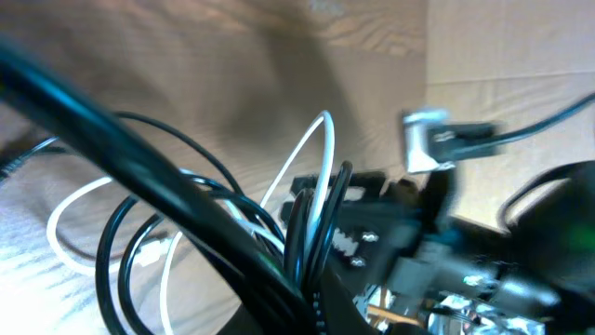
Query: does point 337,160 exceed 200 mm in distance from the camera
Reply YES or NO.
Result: YES.
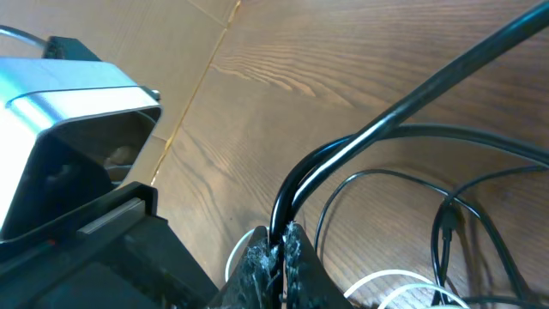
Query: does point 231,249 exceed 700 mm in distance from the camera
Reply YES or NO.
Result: NO.
